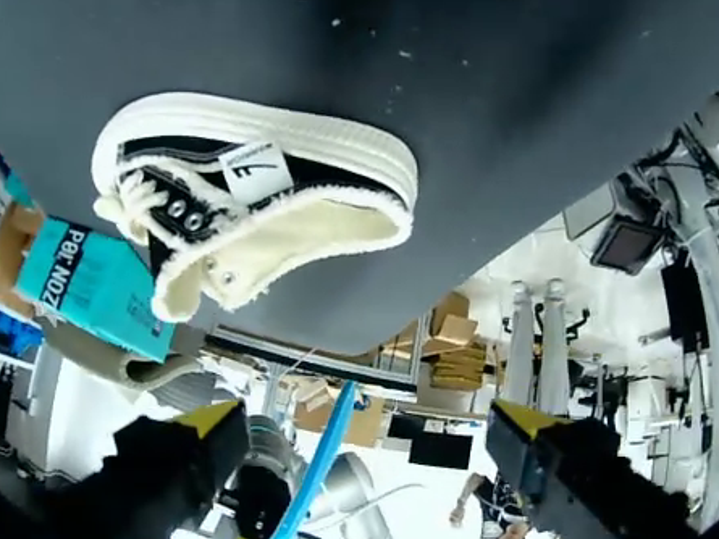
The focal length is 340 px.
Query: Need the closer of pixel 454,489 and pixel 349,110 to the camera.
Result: That's pixel 349,110.
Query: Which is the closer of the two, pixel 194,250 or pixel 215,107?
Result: That's pixel 194,250.
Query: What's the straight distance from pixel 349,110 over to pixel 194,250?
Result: 0.119 m or so.
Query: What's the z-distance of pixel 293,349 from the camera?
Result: About 1.431 m.
